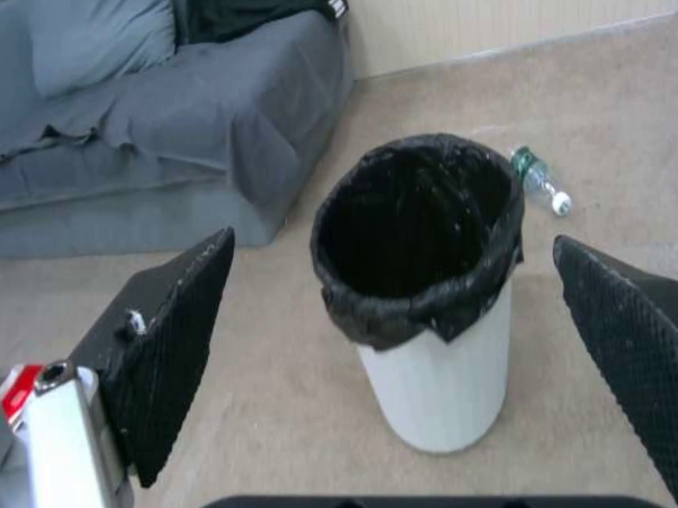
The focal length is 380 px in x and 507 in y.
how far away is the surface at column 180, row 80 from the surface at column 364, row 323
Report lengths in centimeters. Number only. 90.9
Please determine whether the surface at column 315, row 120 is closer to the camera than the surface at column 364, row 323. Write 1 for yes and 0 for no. 0
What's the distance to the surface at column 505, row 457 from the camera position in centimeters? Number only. 50.3
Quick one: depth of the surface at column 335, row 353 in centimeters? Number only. 70.9
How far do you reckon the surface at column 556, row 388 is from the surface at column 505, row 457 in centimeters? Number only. 11.4
